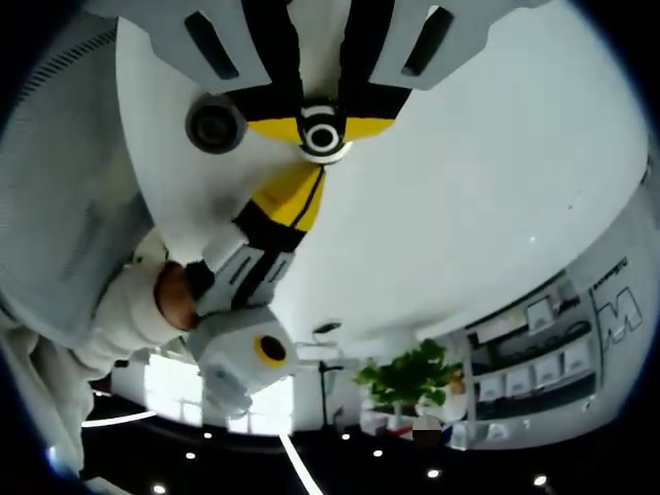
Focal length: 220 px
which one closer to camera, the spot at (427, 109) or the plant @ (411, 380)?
the spot at (427, 109)
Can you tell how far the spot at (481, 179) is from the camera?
approx. 6.6in
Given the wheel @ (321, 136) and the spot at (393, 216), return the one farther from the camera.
the spot at (393, 216)
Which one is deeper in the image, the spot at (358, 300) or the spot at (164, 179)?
the spot at (358, 300)
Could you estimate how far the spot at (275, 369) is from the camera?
approx. 5.3in
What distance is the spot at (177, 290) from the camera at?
approx. 5.7in
